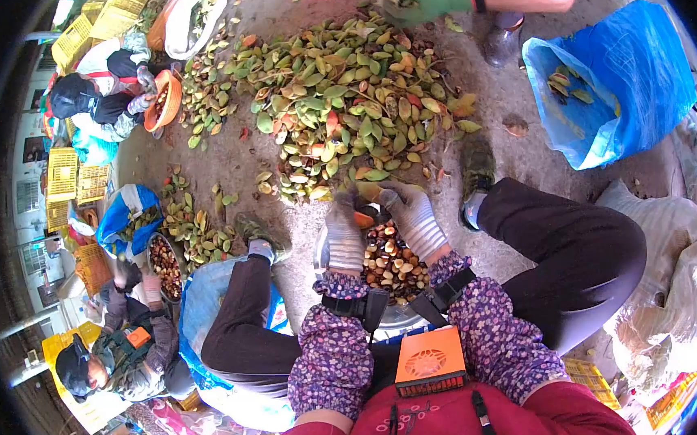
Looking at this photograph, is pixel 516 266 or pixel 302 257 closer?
pixel 516 266

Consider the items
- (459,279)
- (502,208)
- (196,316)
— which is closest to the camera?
(459,279)

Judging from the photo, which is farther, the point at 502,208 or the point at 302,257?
the point at 302,257

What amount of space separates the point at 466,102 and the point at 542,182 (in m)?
0.304

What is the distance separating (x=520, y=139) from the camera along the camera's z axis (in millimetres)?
535

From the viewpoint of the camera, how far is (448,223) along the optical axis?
630 millimetres

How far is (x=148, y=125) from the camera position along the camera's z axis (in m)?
0.879

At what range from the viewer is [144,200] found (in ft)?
3.064

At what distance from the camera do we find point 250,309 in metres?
0.510

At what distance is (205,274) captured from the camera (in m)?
0.729

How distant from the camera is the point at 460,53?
541 mm

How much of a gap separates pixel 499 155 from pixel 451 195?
0.177m

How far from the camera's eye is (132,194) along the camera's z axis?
0.933 metres

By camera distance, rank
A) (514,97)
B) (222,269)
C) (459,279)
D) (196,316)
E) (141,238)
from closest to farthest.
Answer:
(459,279)
(514,97)
(196,316)
(222,269)
(141,238)

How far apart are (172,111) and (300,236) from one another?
875mm

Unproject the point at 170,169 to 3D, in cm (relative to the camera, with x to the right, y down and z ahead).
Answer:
(-86.2, -23.8, 96.9)

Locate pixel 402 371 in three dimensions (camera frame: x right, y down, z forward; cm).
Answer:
(6.6, 19.4, 26.6)

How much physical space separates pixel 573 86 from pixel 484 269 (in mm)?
625

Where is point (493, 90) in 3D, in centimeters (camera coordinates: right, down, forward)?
(39.2, -35.5, 53.6)

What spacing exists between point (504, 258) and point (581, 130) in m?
0.447

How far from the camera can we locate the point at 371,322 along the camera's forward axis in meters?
0.368

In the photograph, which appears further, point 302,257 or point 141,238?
point 141,238

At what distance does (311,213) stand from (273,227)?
15.7 centimetres
